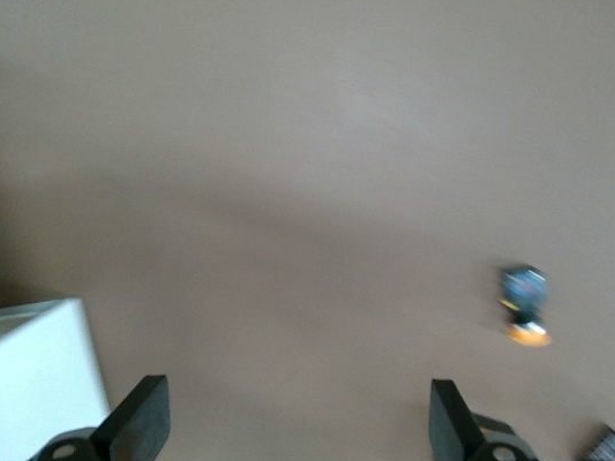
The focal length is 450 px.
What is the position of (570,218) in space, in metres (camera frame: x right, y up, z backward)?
(0.290, 0.013, -0.475)

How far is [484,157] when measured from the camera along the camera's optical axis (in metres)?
0.467

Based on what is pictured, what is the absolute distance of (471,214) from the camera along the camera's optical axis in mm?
480

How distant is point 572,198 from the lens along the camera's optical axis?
18.53 inches

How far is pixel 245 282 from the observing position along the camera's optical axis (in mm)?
508

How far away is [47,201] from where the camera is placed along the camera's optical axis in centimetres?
50.0

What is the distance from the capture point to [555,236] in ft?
1.572

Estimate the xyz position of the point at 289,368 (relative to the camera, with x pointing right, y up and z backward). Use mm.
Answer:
(-21, -162, -526)

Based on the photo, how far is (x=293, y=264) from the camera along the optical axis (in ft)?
1.644

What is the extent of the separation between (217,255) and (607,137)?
1.450 feet

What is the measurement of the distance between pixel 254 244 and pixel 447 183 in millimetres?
221

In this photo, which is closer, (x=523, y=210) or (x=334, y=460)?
(x=523, y=210)

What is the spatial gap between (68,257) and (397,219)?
1.208ft

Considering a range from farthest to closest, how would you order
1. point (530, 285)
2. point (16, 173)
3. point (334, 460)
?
point (334, 460) > point (16, 173) > point (530, 285)

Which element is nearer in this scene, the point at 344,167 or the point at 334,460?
the point at 344,167

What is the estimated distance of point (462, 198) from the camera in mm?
477

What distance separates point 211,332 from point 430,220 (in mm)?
279

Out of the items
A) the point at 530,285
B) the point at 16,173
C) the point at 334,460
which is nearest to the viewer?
the point at 530,285

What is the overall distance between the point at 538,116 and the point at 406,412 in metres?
0.368

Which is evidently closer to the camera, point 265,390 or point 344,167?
point 344,167

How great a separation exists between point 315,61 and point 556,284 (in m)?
0.363

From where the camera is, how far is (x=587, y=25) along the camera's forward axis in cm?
43.7

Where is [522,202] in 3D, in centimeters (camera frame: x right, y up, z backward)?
(23.5, 3.1, -47.4)
